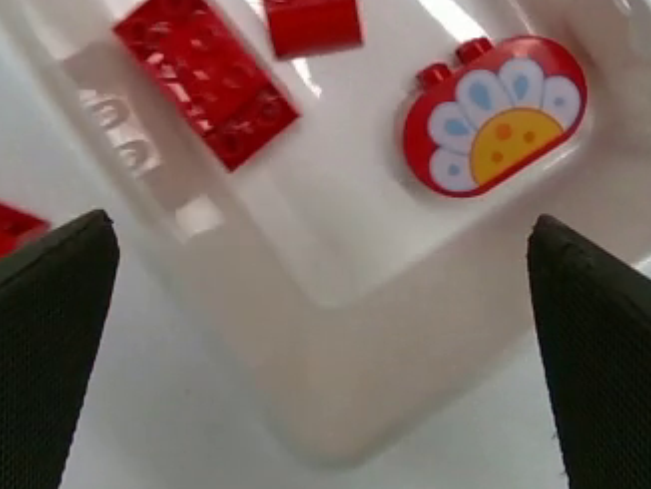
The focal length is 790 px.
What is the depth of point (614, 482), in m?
0.10
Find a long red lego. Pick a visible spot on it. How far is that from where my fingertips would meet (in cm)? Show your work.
Where the fingertips would meet: pixel (318, 232), depth ≈ 14.9 cm
Long red lego: pixel (176, 34), depth ≈ 26.1 cm
Ahead = object depth - fingertip depth = 26.1 - 14.9 = 11.2 cm
Right of the fingertips ≈ -5.2 cm
Down from the fingertips ≈ -5.3 cm
Total distance = √(ahead² + right² + down²) = √(11.2² + (-5.2)² + (-5.3)²) = 13.4 cm
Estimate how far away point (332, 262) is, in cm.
28.7
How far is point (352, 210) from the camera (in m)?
0.28
